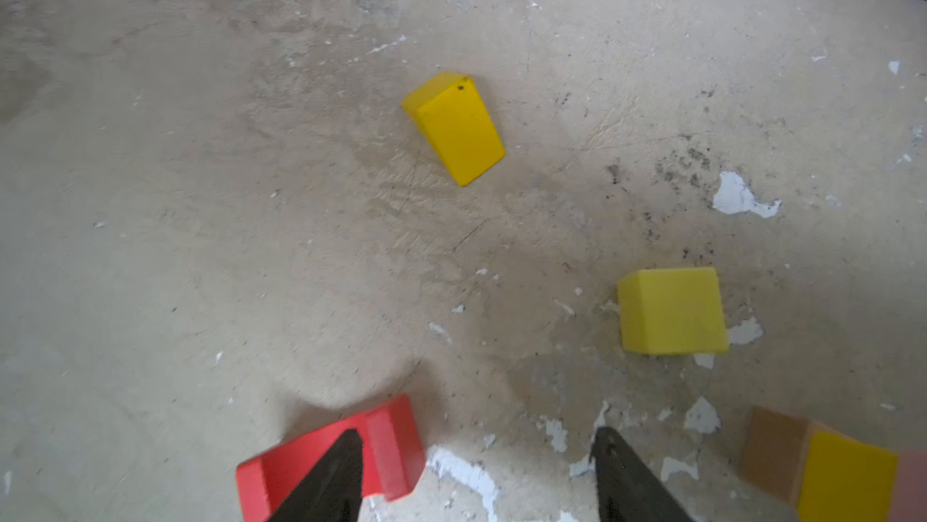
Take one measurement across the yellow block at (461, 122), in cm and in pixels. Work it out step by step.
Physical span ≈ 3.1 cm
Edges: (430, 144), (484, 106)
Apparent span = √((484 − 430)² + (144 − 106)²) = 66 px
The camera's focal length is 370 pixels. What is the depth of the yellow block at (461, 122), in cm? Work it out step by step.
Distance = focal length × physical span / apparent span = 370 × 3.1 / 66 = 17.4 cm
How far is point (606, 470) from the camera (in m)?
0.085
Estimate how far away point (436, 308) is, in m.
0.176
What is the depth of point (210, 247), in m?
0.187
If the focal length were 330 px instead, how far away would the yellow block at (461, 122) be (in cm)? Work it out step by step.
Distance = focal length × physical span / apparent span = 330 × 3.1 / 66 = 15.5 cm
